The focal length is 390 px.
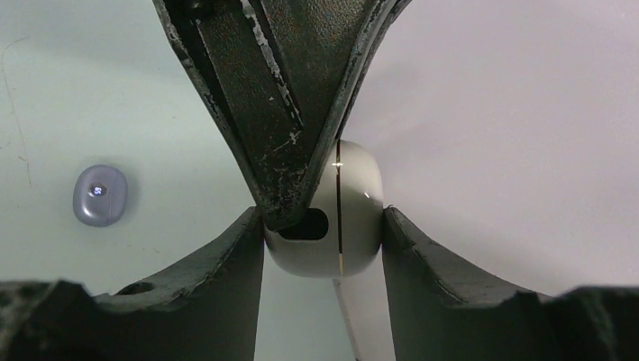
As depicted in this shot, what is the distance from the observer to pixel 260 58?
0.111m

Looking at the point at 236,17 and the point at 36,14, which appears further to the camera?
the point at 36,14

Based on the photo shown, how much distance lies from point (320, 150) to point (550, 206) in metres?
0.458

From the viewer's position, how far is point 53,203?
371mm

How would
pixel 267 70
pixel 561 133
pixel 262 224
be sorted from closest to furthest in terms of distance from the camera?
pixel 267 70
pixel 262 224
pixel 561 133

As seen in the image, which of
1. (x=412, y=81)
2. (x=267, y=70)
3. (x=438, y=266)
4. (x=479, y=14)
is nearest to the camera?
(x=438, y=266)

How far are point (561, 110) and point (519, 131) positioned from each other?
0.053 m

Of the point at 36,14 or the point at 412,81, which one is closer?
the point at 36,14

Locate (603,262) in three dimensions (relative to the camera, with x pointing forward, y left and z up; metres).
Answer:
(0.445, -0.332, -0.096)

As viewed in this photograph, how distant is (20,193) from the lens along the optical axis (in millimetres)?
353

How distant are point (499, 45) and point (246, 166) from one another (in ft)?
1.612

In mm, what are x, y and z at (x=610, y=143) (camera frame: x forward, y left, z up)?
(435, -335, 43)

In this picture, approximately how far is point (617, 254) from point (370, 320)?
0.356m

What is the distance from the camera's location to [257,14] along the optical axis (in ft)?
0.345

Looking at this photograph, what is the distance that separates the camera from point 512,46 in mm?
493

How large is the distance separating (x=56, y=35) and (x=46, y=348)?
1.650ft

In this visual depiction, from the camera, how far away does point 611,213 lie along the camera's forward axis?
0.438m

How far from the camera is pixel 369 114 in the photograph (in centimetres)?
62.4

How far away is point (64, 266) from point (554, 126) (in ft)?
1.824

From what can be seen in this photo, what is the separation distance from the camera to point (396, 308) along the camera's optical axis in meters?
0.118

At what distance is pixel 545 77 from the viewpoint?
1.549ft

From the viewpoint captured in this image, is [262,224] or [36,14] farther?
[36,14]

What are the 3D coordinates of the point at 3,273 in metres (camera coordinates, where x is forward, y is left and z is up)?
(0.326, 0.264, -0.077)
